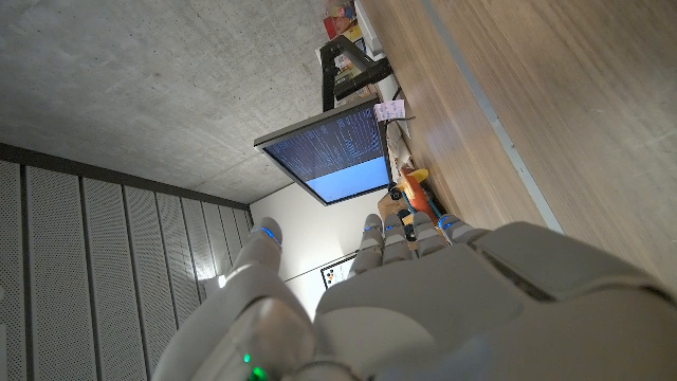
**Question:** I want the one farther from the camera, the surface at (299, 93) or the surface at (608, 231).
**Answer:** The surface at (299, 93)

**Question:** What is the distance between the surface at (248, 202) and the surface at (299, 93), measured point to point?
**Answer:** 5.0 ft

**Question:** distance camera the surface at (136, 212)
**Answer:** 4.9 ft

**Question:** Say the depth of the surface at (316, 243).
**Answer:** 7.7 ft

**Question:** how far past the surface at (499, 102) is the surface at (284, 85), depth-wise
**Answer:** 3.6 ft

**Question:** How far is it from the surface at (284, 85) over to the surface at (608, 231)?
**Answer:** 4.7 ft

